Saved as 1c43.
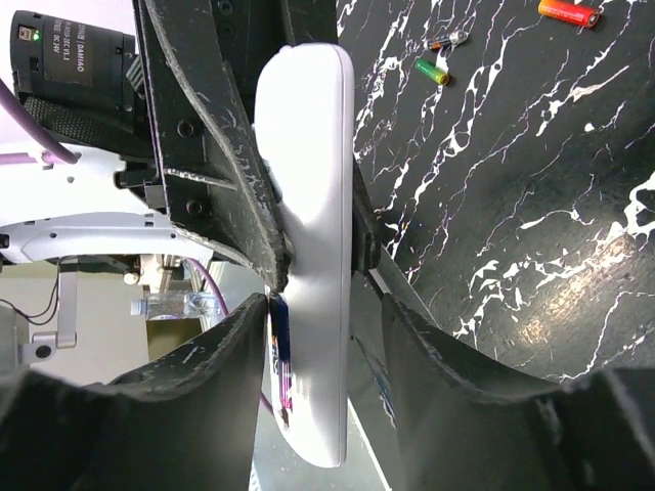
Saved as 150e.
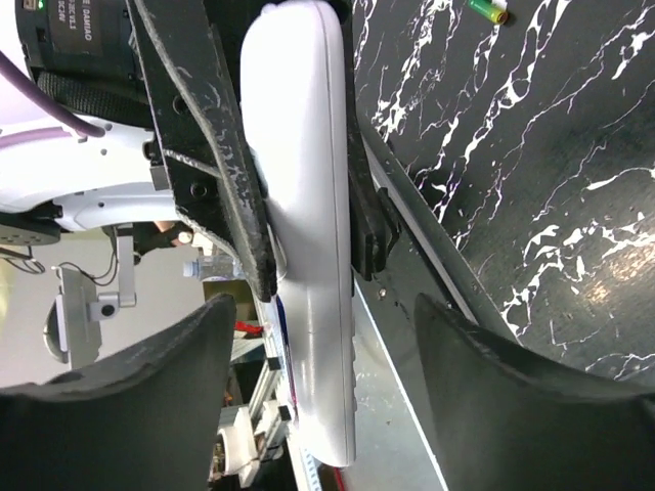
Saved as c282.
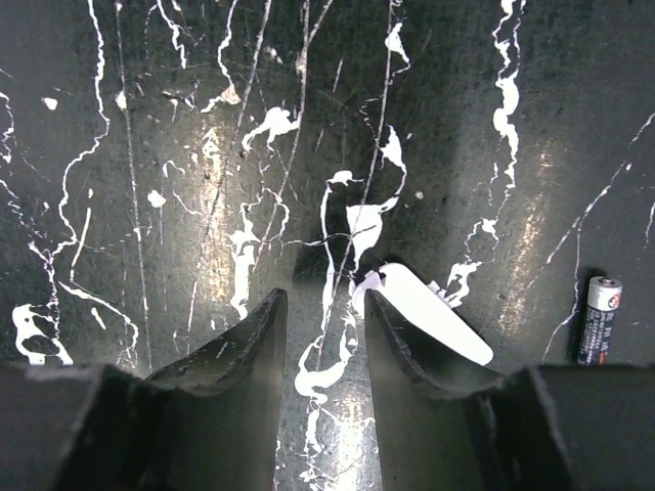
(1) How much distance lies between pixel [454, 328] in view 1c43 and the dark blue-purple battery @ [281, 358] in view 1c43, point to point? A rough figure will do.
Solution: About 25 cm.
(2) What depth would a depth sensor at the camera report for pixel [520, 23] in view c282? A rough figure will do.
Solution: About 12 cm.
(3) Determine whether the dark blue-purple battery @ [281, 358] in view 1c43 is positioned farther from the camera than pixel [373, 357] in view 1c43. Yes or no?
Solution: No.
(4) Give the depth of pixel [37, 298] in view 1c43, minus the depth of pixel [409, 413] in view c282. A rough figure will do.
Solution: 219 cm.
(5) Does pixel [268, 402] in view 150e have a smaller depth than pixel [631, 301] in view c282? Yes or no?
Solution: No.
